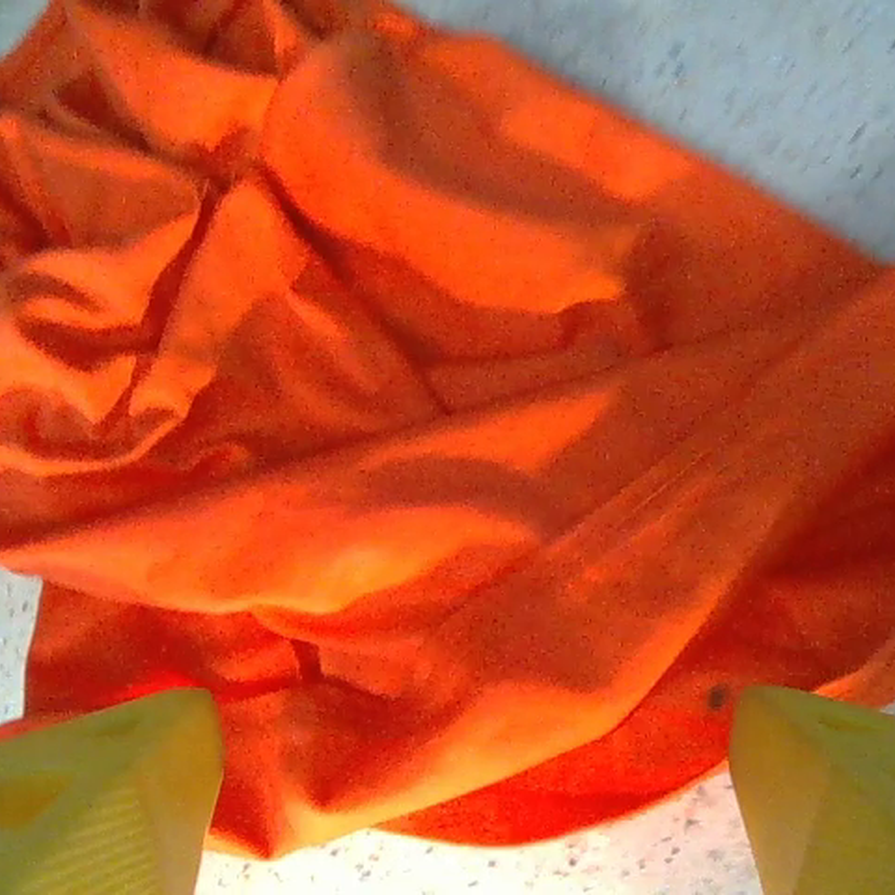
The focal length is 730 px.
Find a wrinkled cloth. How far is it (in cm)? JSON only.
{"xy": [399, 405], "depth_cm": 25.1}
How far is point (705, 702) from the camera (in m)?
0.200
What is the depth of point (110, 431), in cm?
26.0
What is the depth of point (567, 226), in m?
0.242
